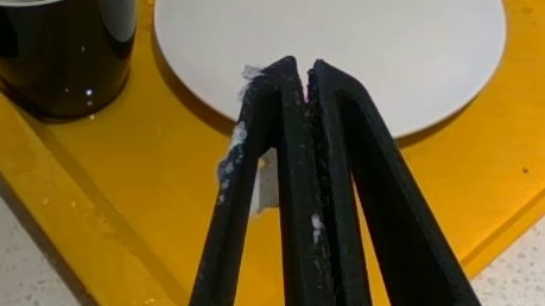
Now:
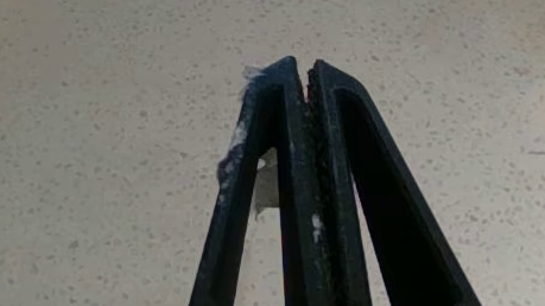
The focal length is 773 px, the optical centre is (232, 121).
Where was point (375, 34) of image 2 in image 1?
out of view
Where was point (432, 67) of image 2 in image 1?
out of view
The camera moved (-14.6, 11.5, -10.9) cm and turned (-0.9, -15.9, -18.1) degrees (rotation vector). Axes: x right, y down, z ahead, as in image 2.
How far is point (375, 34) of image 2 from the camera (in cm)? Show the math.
In image 1: out of view, so can't triangulate
Depth ≈ 46.9 cm
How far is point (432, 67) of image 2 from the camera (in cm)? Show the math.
In image 1: out of view, so can't triangulate
Depth ≈ 45.4 cm
